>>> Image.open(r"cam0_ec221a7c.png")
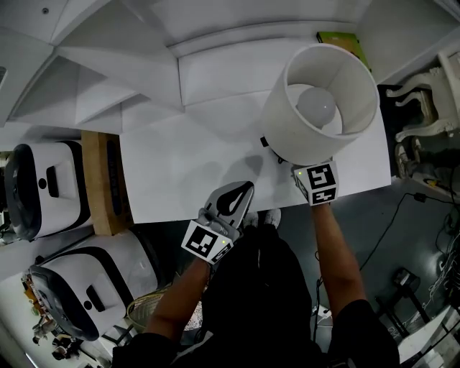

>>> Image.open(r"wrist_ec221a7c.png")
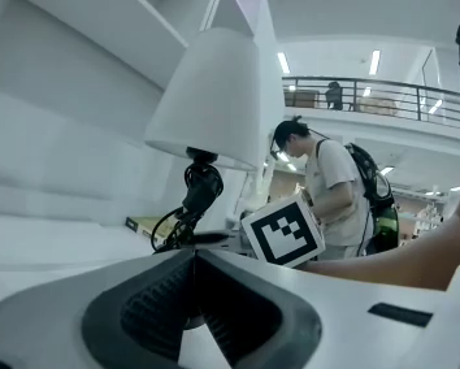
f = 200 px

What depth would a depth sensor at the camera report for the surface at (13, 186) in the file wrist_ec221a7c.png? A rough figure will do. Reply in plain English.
Measured from the camera, the surface at (13, 186) in the file wrist_ec221a7c.png is 0.3 meters away.

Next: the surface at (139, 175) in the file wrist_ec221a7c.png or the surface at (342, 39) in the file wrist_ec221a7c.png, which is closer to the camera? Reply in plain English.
Of the two, the surface at (139, 175) in the file wrist_ec221a7c.png and the surface at (342, 39) in the file wrist_ec221a7c.png, the one nearest the camera is the surface at (139, 175) in the file wrist_ec221a7c.png.

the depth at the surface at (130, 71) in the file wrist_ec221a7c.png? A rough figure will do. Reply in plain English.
The surface at (130, 71) in the file wrist_ec221a7c.png appears at a camera distance of 0.5 meters.

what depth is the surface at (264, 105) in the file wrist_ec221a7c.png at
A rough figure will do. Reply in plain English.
Along the camera's viewing axis, the surface at (264, 105) in the file wrist_ec221a7c.png is 1.6 meters out.

